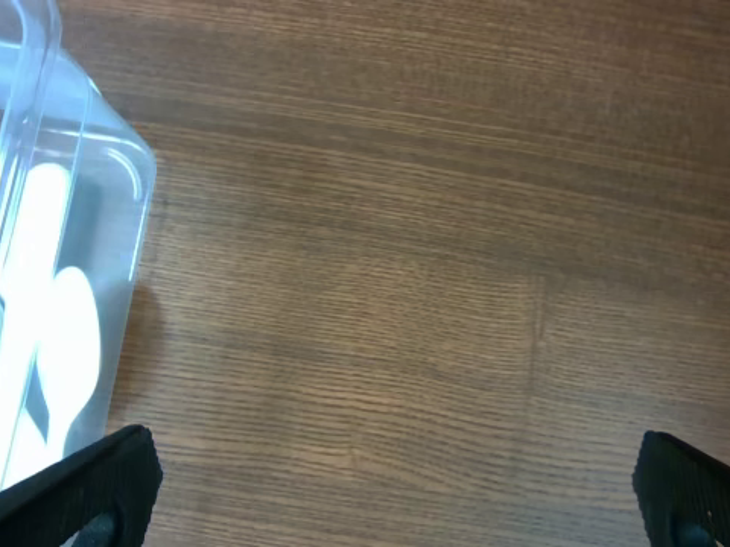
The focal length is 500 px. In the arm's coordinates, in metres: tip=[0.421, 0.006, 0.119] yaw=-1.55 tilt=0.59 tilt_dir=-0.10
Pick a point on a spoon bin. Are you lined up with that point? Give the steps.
Spoon bin: at (81, 228)
Spot straight below the gripper: (372, 394)
Error right in the image ≈ -0.134 m
Error up in the image ≈ 0.073 m
Image right, in the arm's axes = (cos(yaw), sin(yaw)) = (cos(-1.55), sin(-1.55)) = (0.021, -1.000)
Image up, in the arm's axes = (-sin(yaw), cos(yaw)) = (1.000, 0.021)
Move = error right * image right + error up * image up = -0.134 * (0.021, -1.000) + 0.073 * (1.000, 0.021) = (0.070, 0.136) m
Goal = tip + move = (0.421, 0.006) + (0.070, 0.136) = (0.491, 0.142) m
Distance to move = sqrt(0.070^2 + 0.136^2) = 0.153 m
Lined up (within 0.02 m)? 0.153 >= 0.02, so no
